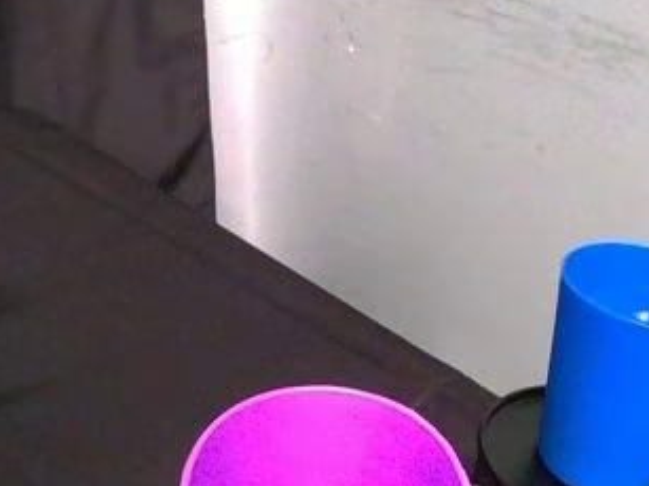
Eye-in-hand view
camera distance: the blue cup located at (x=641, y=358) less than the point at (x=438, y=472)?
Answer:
No
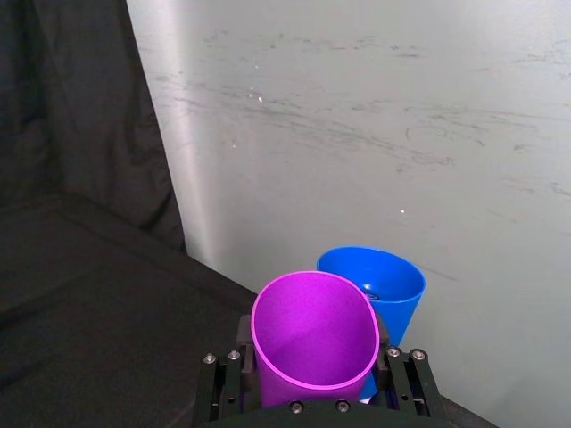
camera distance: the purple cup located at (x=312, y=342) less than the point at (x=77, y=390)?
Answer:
Yes
